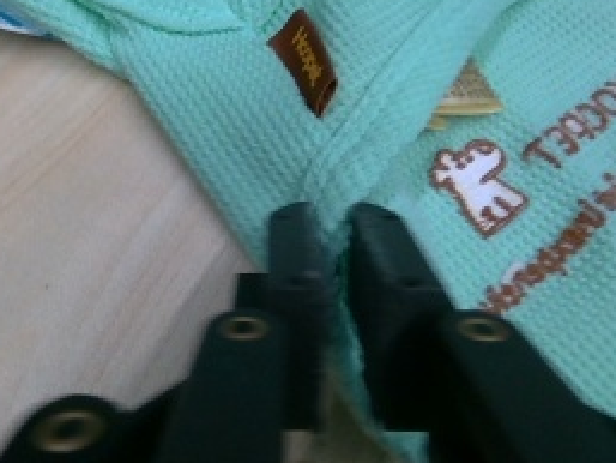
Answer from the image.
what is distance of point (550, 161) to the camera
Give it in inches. Estimated at 4.7 inches.
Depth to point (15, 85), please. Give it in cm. 13.4 centimetres, roughly.
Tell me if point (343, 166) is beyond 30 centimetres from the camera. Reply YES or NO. NO
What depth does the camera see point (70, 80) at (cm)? Close to 13.6 centimetres.
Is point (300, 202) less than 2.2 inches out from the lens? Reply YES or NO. NO
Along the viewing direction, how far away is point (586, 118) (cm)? Roughly 12.7 centimetres from the viewpoint.
